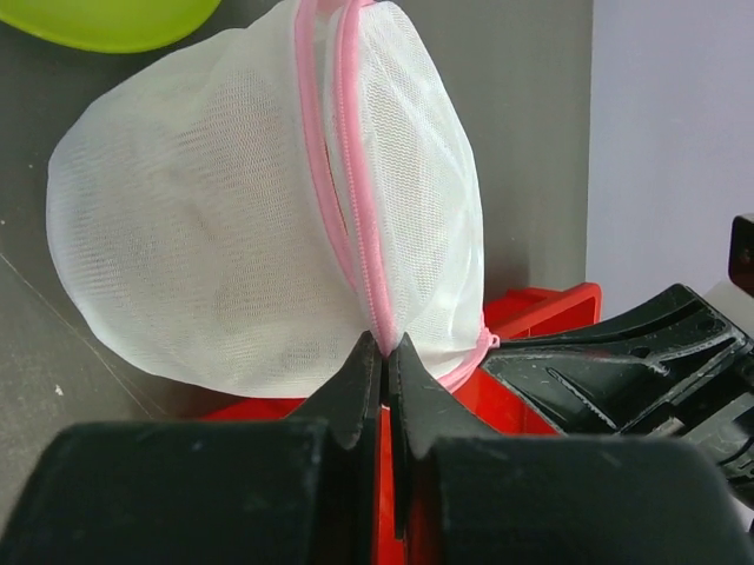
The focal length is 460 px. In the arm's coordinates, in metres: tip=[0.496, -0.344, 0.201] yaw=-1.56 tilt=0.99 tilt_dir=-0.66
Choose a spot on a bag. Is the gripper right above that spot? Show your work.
Bag: at (247, 224)
Where the gripper would land: (193, 283)
Gap right in the picture: about -0.028 m, ignoring height (the point only appears right of the landing spot because of the viewpoint)
Gap up in the picture: about 0.038 m
Picture right, in the arm's axes = (cos(yaw), sin(yaw)) = (cos(-1.56), sin(-1.56)) = (0.011, -1.000)
Picture up, in the arm's axes = (-sin(yaw), cos(yaw)) = (1.000, 0.011)
Move = gap right * picture right + gap up * picture up = -0.028 * (0.011, -1.000) + 0.038 * (1.000, 0.011) = (0.038, 0.028) m
Goal = tip + move = (0.496, -0.344) + (0.038, 0.028) = (0.534, -0.316) m
Distance to move = sqrt(0.038^2 + 0.028^2) = 0.047 m
Lined up (within 0.02 m)? 0.047 >= 0.02, so no
